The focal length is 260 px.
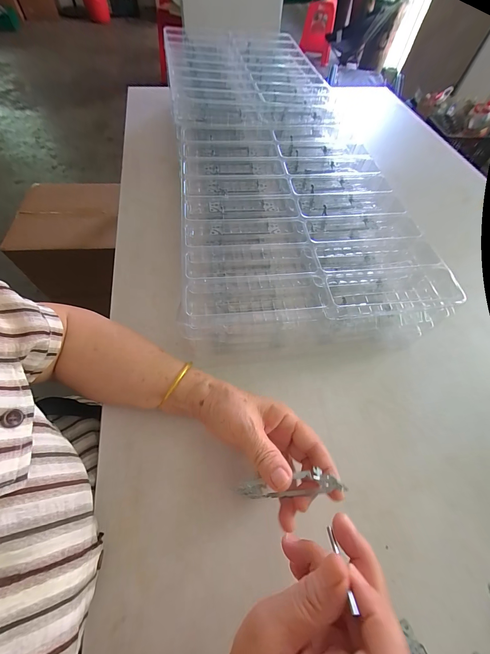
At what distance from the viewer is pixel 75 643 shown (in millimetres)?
169

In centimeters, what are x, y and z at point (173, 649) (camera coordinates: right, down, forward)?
(-6.4, 29.0, 23.0)

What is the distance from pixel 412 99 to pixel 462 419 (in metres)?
2.472

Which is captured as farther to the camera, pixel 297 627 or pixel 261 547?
pixel 261 547

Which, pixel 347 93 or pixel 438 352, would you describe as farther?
pixel 347 93

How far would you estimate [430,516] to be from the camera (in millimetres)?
290

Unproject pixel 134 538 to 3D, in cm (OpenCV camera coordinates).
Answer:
(-11.6, 22.1, 26.8)

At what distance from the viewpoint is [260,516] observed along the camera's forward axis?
281mm

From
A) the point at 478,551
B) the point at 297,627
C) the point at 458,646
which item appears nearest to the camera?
the point at 297,627

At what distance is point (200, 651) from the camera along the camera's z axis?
227mm

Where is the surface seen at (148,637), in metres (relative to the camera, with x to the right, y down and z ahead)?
(-0.089, 0.284, 0.234)

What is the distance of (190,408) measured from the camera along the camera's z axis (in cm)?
29.3

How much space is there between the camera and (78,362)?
1.000 ft

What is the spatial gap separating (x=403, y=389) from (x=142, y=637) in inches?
15.65

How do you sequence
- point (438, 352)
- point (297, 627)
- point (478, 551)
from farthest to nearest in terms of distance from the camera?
point (438, 352) > point (478, 551) > point (297, 627)

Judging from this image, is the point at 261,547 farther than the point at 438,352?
No

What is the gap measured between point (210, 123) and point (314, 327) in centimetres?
43.9

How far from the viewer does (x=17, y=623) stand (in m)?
0.151

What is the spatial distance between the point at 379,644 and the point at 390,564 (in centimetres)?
17.5

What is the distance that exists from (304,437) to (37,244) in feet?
3.428

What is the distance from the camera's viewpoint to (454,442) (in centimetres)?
33.1

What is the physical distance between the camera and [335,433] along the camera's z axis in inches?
13.06

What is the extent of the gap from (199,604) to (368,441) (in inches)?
9.81
